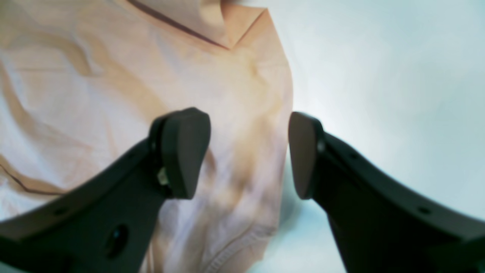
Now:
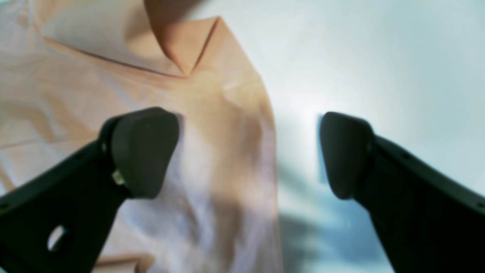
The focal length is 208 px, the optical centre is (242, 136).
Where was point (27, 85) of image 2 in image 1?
[68, 21]
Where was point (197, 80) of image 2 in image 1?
[238, 54]
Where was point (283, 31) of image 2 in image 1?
[313, 33]
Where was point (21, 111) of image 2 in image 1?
[56, 43]
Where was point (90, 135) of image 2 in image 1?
[128, 79]
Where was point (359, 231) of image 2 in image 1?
hidden
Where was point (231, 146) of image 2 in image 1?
[255, 111]
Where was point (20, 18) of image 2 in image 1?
out of view
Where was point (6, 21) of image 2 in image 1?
out of view
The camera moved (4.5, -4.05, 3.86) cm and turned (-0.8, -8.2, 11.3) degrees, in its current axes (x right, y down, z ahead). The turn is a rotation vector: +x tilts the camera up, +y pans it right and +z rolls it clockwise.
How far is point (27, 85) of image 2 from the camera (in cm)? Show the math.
In image 1: (68, 21)
Lens distortion: too large to triangulate
Depth by eye ≈ 21.2 cm
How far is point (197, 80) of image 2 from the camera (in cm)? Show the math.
In image 1: (238, 54)
Lens distortion: small
Without the rotation = (238, 54) rotated by (0.8, 8.2, -11.3) degrees = (251, 50)
Disparity in x = 251 - 197 = 54 px
Pixels from centre = 251 - 242 = 9 px
Depth = (focal length × move right - pixels from centre × move ahead) / disparity = (208 × 4.5 - 9 × 3.86) / 54 = (936 - 34.74) / 54 = 901.26 / 54 = 16.7 cm
